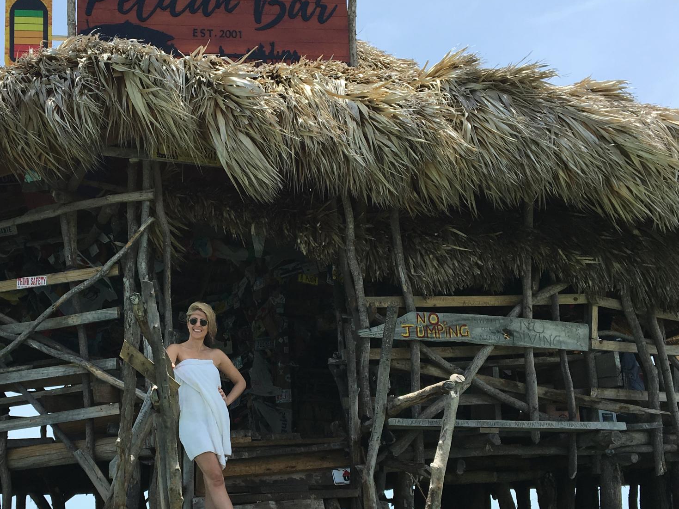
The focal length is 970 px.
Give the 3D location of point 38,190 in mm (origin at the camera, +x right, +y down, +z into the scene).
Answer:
(-2946, -635, 9270)

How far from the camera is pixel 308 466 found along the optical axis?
8.57 m

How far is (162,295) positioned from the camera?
8.52 meters

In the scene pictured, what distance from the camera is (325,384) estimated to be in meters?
12.6

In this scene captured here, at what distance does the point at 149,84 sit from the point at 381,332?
301 cm

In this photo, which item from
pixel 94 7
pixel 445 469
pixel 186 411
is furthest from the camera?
pixel 94 7

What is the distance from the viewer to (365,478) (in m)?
8.35

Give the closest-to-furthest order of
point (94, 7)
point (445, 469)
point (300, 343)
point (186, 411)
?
1. point (186, 411)
2. point (445, 469)
3. point (94, 7)
4. point (300, 343)

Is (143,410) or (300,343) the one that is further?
(300,343)

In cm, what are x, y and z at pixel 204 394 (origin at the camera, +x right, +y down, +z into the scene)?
(-93, 97, 659)

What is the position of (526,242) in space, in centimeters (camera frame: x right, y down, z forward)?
(182, -12, 972)

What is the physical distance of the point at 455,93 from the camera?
31.1 ft

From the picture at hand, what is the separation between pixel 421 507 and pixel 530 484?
1.55 meters

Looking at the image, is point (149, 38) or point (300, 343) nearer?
point (149, 38)

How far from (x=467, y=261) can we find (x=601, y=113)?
6.42 feet

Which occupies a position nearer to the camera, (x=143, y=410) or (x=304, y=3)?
(x=143, y=410)

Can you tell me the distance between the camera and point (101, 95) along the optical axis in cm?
797

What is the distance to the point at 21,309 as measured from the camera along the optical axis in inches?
363

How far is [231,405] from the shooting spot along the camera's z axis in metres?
11.5

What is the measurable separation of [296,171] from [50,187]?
2220 millimetres

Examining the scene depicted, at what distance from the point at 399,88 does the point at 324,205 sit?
4.24ft

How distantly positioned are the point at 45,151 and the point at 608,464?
6716mm

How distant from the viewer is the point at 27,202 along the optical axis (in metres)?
9.66
